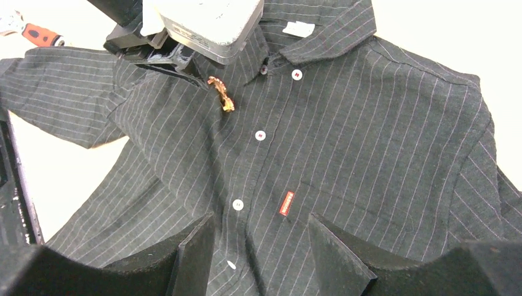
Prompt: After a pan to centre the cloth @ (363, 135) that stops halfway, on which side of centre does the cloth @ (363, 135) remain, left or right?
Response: right

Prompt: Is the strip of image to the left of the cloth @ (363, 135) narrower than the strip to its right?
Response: no

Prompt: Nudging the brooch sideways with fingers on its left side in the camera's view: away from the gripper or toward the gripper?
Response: toward the gripper

